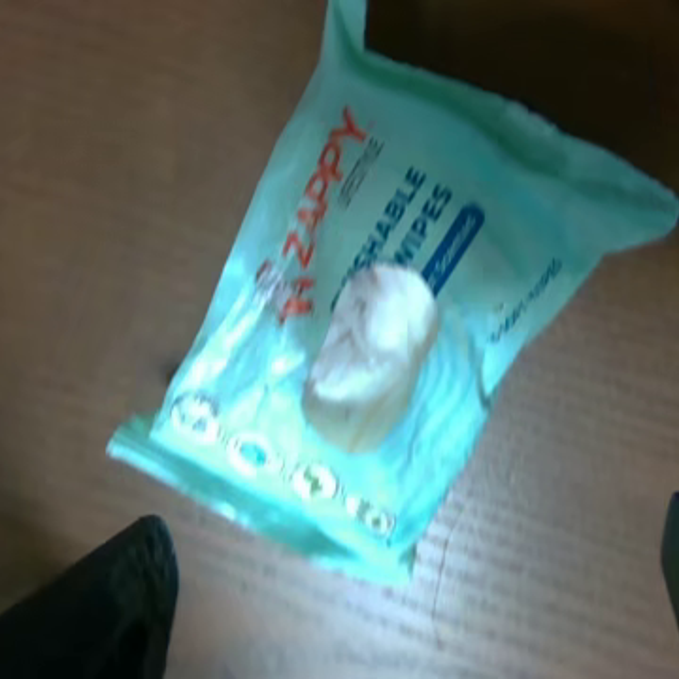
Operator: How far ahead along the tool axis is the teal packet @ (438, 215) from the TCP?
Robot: 4.3 centimeters
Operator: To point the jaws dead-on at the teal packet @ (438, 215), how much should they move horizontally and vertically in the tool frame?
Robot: 0.7 centimeters right / 4.4 centimeters up
